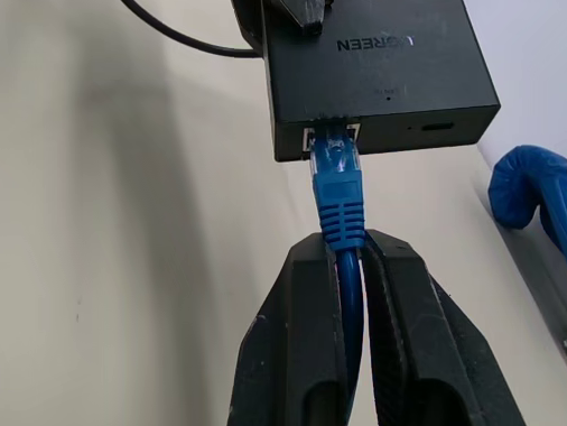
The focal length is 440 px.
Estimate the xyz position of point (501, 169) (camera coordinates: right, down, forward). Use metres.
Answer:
(0.268, -0.053, 0.531)

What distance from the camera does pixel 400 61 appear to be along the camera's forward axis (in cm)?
11.3

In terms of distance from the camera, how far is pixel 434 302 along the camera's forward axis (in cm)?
6.8

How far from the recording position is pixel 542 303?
0.51 metres

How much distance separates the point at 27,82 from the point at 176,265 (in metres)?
0.12

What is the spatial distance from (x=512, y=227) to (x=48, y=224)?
524mm

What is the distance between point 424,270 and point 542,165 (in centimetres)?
49.3

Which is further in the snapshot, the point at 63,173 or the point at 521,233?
the point at 521,233

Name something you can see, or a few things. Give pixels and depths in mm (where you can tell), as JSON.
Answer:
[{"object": "blue Ethernet cable", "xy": [341, 195]}, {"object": "box", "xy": [380, 49], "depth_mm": 114}]

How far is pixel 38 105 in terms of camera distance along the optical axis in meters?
0.22

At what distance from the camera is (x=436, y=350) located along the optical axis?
0.06 meters

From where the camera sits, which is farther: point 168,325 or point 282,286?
point 168,325

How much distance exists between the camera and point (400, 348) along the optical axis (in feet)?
0.21

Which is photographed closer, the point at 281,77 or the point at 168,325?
the point at 281,77

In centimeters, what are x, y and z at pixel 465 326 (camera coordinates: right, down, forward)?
(2.9, 1.8, 7.0)

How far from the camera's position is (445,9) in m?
0.12

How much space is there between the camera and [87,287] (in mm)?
182
